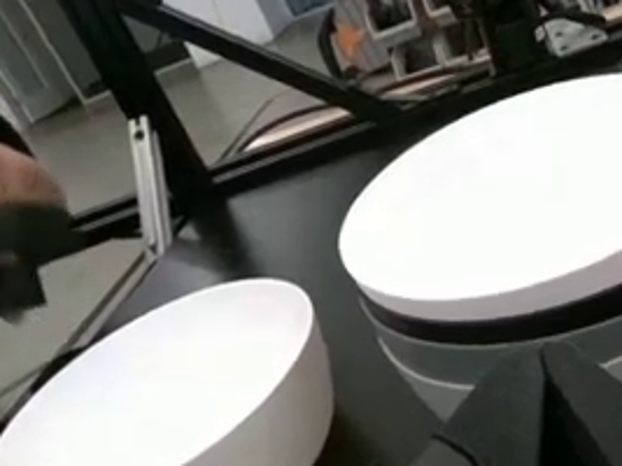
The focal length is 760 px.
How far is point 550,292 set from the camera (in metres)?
0.22

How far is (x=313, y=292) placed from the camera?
512mm

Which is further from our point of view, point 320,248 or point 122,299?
point 122,299

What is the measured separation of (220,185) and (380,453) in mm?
500

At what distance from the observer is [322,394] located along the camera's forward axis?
13.58 inches

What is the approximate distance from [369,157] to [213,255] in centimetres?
16.7

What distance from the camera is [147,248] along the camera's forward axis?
0.73 meters

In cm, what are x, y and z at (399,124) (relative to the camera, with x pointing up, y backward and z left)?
(10.5, -73.1, -8.7)

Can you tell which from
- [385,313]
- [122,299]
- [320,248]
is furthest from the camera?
[122,299]

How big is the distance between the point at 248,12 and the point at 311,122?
4565mm

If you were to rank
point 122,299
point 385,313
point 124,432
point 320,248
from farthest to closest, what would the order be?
1. point 122,299
2. point 320,248
3. point 124,432
4. point 385,313

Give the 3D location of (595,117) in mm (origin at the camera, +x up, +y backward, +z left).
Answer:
(47, -293, -115)

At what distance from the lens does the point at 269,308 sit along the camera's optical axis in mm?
393

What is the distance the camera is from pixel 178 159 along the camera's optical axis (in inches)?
31.07

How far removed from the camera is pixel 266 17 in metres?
5.19

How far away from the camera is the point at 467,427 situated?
0.07 m

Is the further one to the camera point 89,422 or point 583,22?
point 583,22

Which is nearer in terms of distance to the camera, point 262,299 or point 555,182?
point 555,182

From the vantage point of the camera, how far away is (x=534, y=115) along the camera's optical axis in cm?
32.6

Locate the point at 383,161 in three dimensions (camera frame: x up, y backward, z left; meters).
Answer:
(0.063, -0.677, -0.066)

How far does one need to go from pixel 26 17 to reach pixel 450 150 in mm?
5138

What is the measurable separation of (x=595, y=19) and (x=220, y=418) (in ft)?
1.70

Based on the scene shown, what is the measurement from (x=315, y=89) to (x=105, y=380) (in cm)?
40.8
